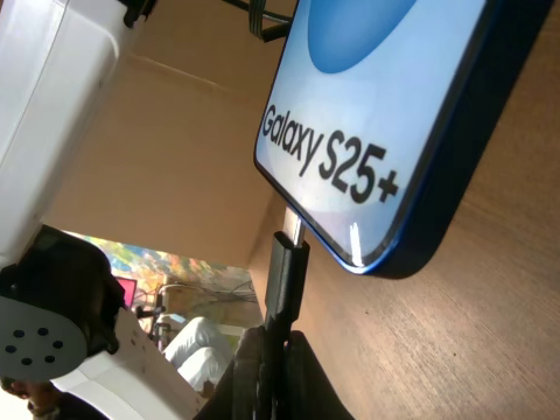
Q: Pixel 149,265: less than 3 meters from camera? (yes/no)
A: yes
Q: How far away from the viewer does pixel 177,86 sit?
A: It's 0.751 meters away.
Q: Report the point-to-point distance between pixel 82,258 and pixel 177,86.
A: Estimated: 0.540 meters.
Q: What's the as-the-crow-flies distance from pixel 149,265 to pixel 140,378?
A: Approximately 2.045 meters.
Q: Which is closer: pixel 124,114, pixel 0,257?
A: Looks like pixel 0,257.
Q: How far into the scene is pixel 82,258, counting from the camera?
A: Close to 0.293 meters.
Q: Tell me the distance from the camera to pixel 140,378.
A: Roughly 0.311 meters from the viewpoint.
Q: Let me know the depth of pixel 158,330.
A: Roughly 2.041 meters from the viewpoint.
